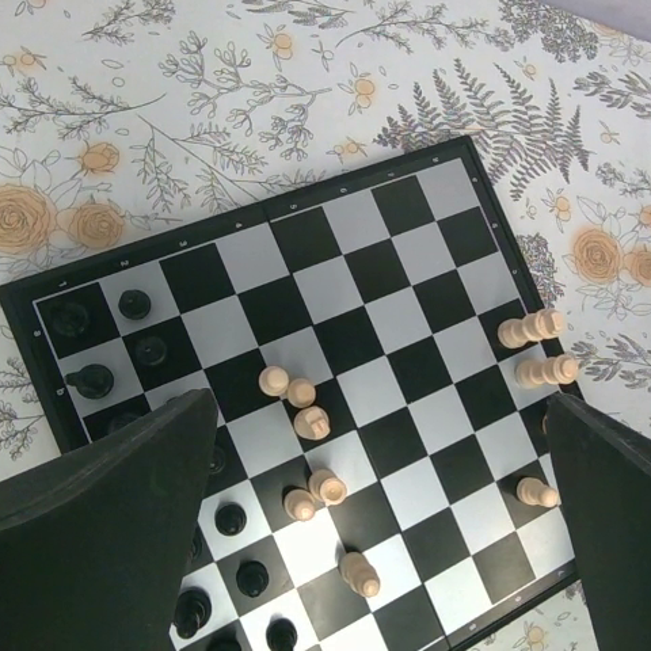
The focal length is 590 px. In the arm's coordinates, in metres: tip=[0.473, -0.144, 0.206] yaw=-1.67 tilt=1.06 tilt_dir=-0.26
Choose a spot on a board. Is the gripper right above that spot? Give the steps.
Board: pixel (351, 284)
Spot straight below the gripper: (302, 417)
Gap right in the image ≈ 0.031 m
Gap up in the image ≈ 0.076 m
Image right, in the arm's axes = (cos(yaw), sin(yaw)) = (cos(-1.67), sin(-1.67)) = (-0.099, -0.995)
Image up, in the arm's axes = (-sin(yaw), cos(yaw)) = (0.995, -0.099)
Move = gap right × image right + gap up × image up = 0.031 × (-0.099, -0.995) + 0.076 × (0.995, -0.099) = (0.073, -0.038) m
New position = tip + move = (0.473, -0.144) + (0.073, -0.038) = (0.546, -0.182) m
Distance to move = √(0.073² + (-0.038)²) = 0.082 m
Lined up (within 0.02 m)? 0.082 ≥ 0.02, so no
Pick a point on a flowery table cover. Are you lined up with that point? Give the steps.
Flowery table cover: pixel (44, 128)
Spot straight below the gripper: (302, 417)
Gap right in the image ≈ -0.141 m
Gap up in the image ≈ 0.158 m
Image right, in the arm's axes = (cos(yaw), sin(yaw)) = (cos(-1.67), sin(-1.67)) = (-0.099, -0.995)
Image up, in the arm's axes = (-sin(yaw), cos(yaw)) = (0.995, -0.099)
Move = gap right × image right + gap up × image up = -0.141 × (-0.099, -0.995) + 0.158 × (0.995, -0.099) = (0.171, 0.125) m
New position = tip + move = (0.473, -0.144) + (0.171, 0.125) = (0.644, -0.019) m
Distance to move = √(0.171² + 0.125²) = 0.212 m
Lined up (within 0.02 m)? 0.212 ≥ 0.02, so no
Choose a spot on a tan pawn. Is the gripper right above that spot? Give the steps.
Tan pawn: pixel (535, 494)
Spot straight below the gripper: (302, 417)
Gap right in the image ≈ 0.139 m
Gap up in the image ≈ -0.043 m
Image right, in the arm's axes = (cos(yaw), sin(yaw)) = (cos(-1.67), sin(-1.67)) = (-0.099, -0.995)
Image up, in the arm's axes = (-sin(yaw), cos(yaw)) = (0.995, -0.099)
Move = gap right × image right + gap up × image up = 0.139 × (-0.099, -0.995) + (-0.043) × (0.995, -0.099) = (-0.057, -0.134) m
New position = tip + move = (0.473, -0.144) + (-0.057, -0.134) = (0.416, -0.278) m
Distance to move = √((-0.057)² + (-0.134)²) = 0.146 m
Lined up (within 0.02 m)? 0.146 ≥ 0.02, so no
